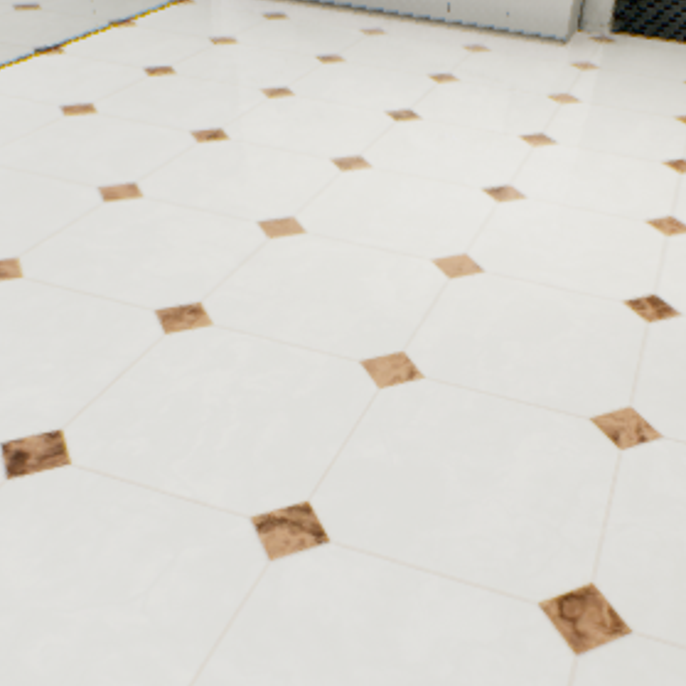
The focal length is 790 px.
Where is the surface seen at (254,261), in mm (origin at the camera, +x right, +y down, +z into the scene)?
(-315, -284, 3106)

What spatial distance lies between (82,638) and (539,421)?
1371 millimetres

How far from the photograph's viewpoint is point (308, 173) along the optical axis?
382 centimetres

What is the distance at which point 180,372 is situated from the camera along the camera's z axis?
2.51 meters

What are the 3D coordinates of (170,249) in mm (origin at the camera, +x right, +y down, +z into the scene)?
(-636, -330, 3176)

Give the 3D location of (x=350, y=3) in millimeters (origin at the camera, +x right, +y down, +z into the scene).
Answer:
(105, -2443, 6274)

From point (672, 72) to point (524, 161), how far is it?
2078 mm

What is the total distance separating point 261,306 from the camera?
2842 mm

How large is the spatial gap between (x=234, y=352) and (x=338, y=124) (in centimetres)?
214

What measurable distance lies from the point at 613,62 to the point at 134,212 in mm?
3663

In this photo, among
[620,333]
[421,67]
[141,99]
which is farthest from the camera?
[421,67]

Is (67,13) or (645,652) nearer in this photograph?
(645,652)

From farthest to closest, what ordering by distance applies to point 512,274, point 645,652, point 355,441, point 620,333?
point 512,274 > point 620,333 > point 355,441 > point 645,652

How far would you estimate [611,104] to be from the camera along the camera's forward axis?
478 cm

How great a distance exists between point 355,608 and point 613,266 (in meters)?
1.96

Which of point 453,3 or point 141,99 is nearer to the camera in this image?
point 141,99

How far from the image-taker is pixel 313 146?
4098 mm

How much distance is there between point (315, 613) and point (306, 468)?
0.49 metres

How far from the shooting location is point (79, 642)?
5.51 ft

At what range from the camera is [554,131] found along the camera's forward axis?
4.37 metres

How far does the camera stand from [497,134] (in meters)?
4.32

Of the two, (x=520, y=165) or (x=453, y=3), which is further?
(x=453, y=3)

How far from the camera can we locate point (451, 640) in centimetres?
166
